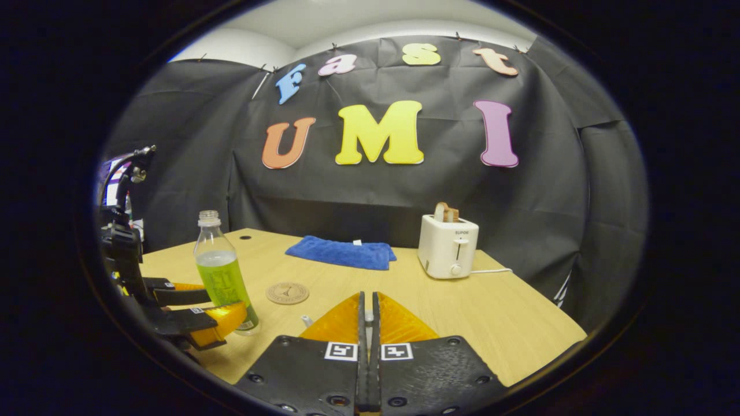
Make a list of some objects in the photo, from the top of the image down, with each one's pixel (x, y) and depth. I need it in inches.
yellow letter: [398, 126]; 25.7 in
pink letter: [498, 152]; 20.0 in
orange letter: [271, 159]; 32.8 in
white toaster: [446, 249]; 16.6 in
blue towel: [374, 256]; 23.2 in
round wooden coaster: [284, 293]; 12.6 in

